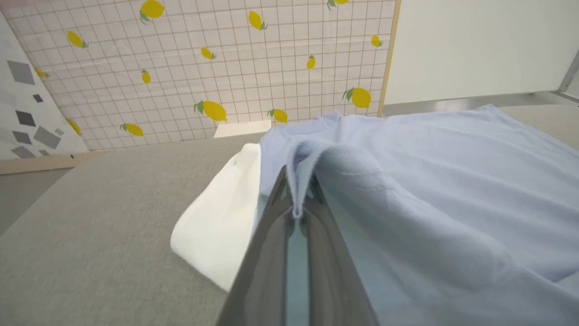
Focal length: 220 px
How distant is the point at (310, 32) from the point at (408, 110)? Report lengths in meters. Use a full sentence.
In the real scene, the point at (408, 110) and the point at (310, 32) are separated by 0.716 m, point to point.
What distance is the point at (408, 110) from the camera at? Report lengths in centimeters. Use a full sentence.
The point at (408, 110) appears at a camera distance of 115.6 cm.
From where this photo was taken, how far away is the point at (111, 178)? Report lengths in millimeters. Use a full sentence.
From the viewpoint of this photo, the point at (111, 178) is 327 mm away.
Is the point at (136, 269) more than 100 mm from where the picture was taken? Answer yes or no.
Yes
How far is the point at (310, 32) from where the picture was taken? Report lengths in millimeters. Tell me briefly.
The point at (310, 32) sits 753 mm from the camera.
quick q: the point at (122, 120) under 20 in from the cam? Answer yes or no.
No
